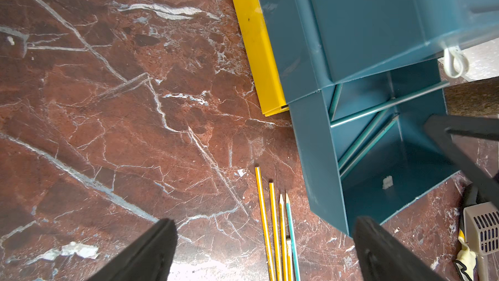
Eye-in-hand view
What direction, left or right, puts the gripper in line with the teal pencil at (288, 207)?
right

How far does the yellow pencil at (257, 168) sit to either side of the jaws?
1.0 cm to the left

How far ahead along the tool axis is the yellow pencil at (257, 168) from the TCP?
roughly 15.2 cm

